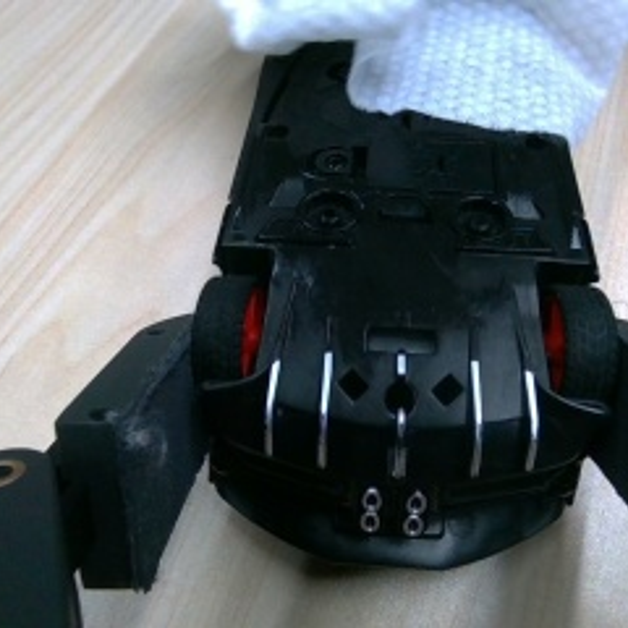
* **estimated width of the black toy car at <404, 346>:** 6 cm
